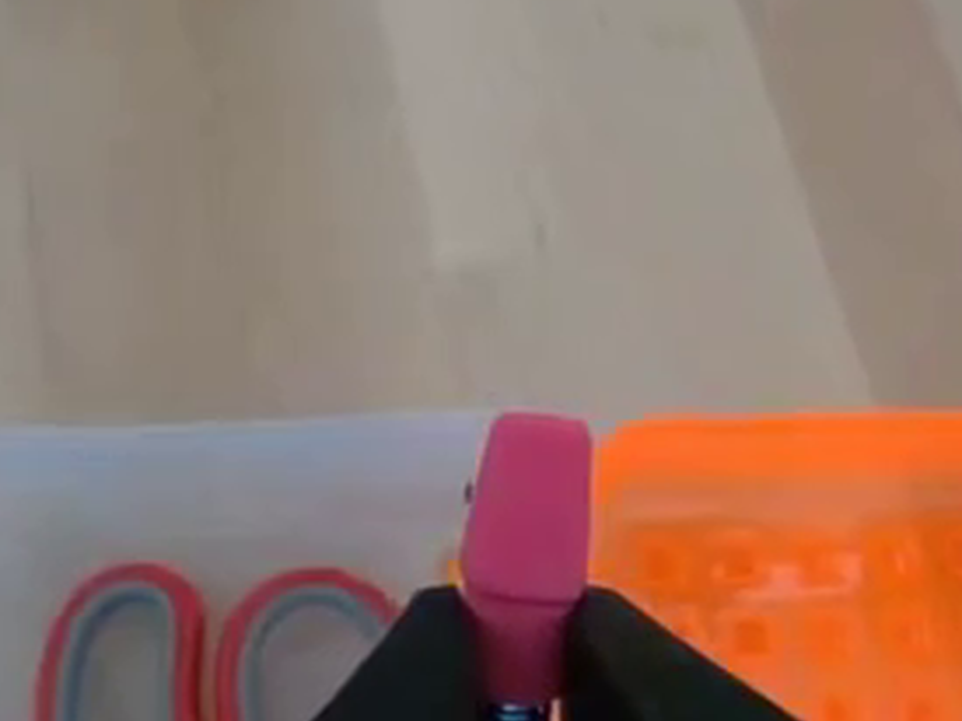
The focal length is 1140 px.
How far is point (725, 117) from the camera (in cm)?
29.1
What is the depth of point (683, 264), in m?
0.276
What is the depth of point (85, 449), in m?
0.255
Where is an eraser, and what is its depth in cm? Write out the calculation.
Position in the image: (526, 551)
Edge pixels: (513, 701), (535, 415)
Span in the image = √((535 - 513)² + (701 - 415)²) = 287 px
Actual span ≈ 2.6 cm
Depth = focal length · actual span / span in the image = 1140 · 2.6 / 287 = 10.3 cm
